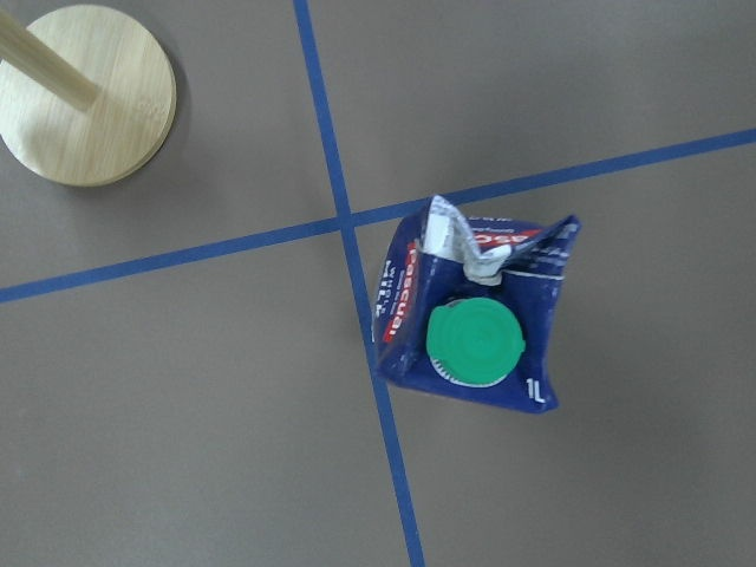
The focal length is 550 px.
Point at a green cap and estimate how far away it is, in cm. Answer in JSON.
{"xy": [474, 339], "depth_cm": 20.4}
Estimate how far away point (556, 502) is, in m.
0.392
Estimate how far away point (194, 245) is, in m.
0.400
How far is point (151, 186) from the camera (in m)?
0.402
